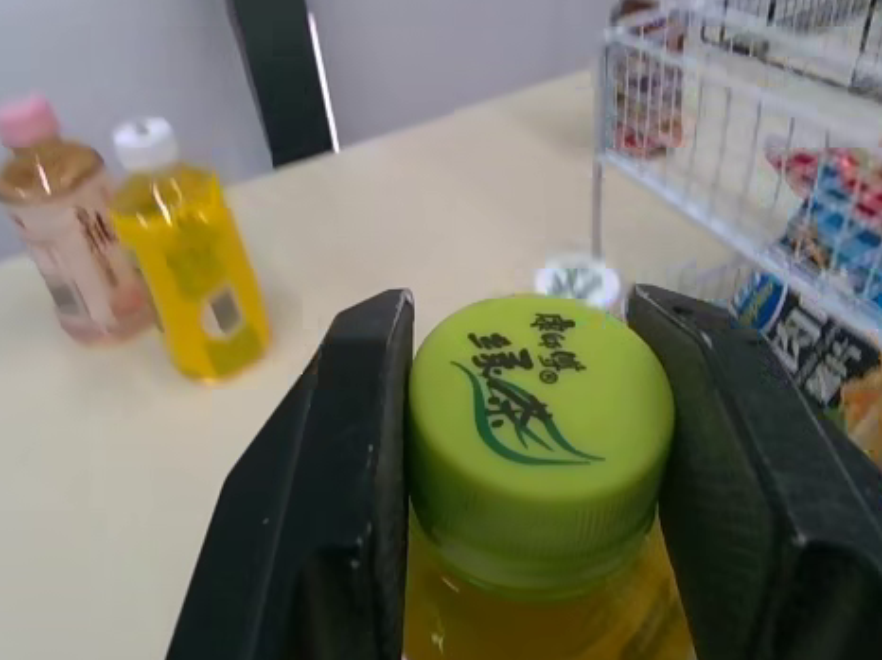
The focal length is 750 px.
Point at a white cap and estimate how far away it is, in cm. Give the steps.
Pixel: (144, 142)
Edge pixels: (116, 151), (175, 137)
Size in pixels = sqrt((175 - 116)^2 + (151 - 137)^2) = 61 px
True size ≈ 2.9 cm
Distance from the camera = focal length * true size / size in pixels = 750 * 2.9 / 61 = 35.7 cm
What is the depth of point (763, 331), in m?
0.331
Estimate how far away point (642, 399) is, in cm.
8.0
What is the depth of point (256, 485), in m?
0.064
